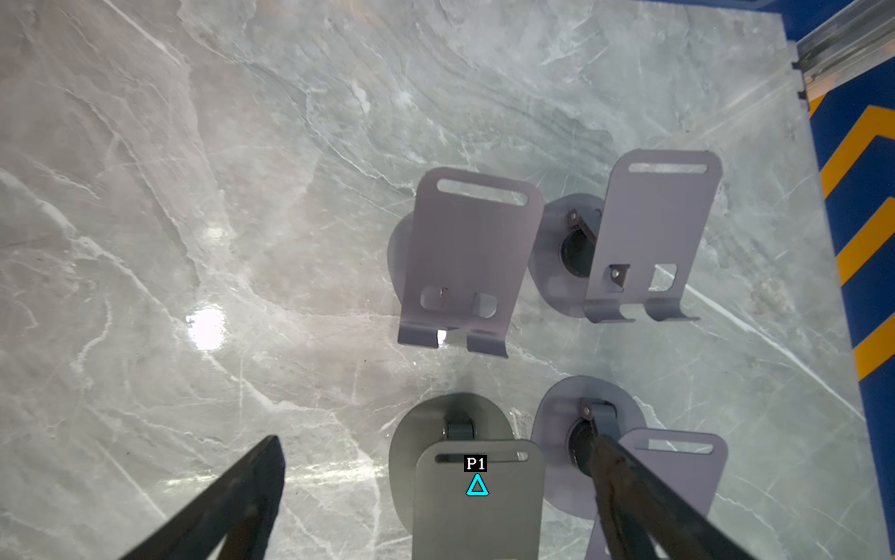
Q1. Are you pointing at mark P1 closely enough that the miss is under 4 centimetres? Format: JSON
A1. {"value": false}

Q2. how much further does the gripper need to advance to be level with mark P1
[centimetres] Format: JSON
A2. {"value_cm": 2.4}

